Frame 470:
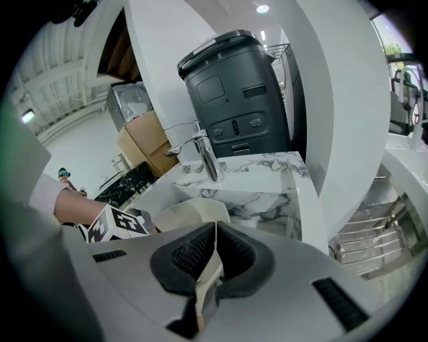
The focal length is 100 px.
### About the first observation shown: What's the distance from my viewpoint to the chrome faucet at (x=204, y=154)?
26 cm.

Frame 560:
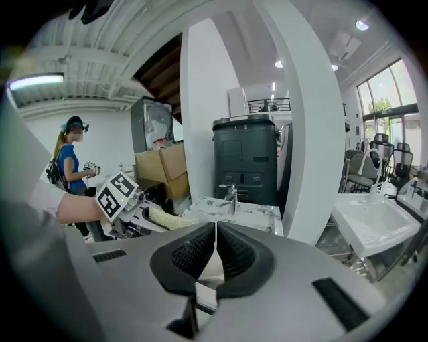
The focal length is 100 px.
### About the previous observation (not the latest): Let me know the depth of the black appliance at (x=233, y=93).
45 cm, roughly.

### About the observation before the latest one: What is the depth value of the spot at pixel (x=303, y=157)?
About 63 cm from the camera.

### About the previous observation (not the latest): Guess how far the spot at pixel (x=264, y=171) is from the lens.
Estimated at 26 cm.

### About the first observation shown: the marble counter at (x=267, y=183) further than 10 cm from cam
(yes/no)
yes

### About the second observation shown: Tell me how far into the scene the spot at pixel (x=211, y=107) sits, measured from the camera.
Its depth is about 115 cm.

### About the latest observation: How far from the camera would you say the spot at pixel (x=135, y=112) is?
Roughly 133 cm.

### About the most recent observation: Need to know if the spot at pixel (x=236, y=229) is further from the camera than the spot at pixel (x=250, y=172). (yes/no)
no

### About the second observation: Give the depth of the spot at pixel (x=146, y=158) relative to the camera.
I'd say 85 cm.

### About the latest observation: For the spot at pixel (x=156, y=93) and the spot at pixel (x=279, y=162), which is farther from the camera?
The spot at pixel (x=156, y=93), I'd say.

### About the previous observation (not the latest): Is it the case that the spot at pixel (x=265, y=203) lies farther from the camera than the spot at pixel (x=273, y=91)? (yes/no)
no

